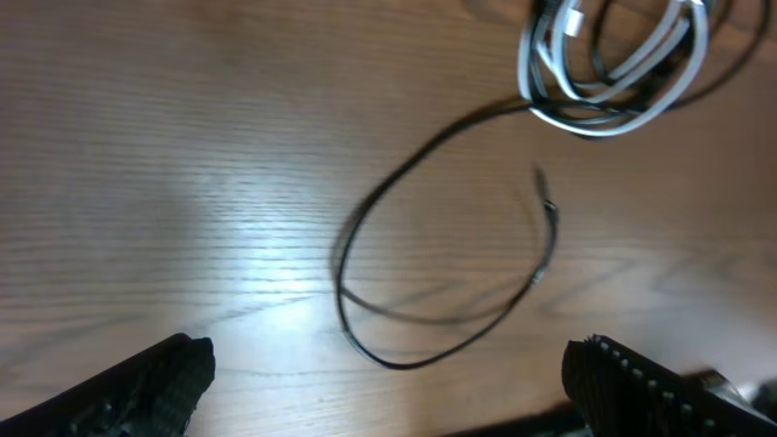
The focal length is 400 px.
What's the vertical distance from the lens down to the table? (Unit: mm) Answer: 218
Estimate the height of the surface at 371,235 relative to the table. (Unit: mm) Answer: 0
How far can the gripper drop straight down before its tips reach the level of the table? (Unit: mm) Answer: 154
